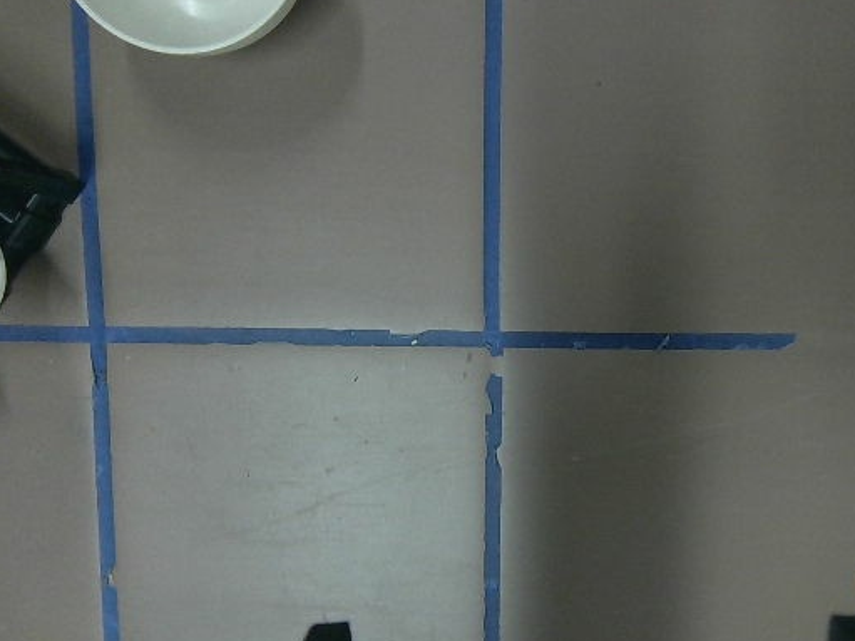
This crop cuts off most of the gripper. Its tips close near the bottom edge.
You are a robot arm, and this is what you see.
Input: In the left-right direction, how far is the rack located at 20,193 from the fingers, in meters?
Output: 0.305 m left, approximately.
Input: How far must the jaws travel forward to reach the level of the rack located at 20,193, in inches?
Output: That'd be 11.9 in.
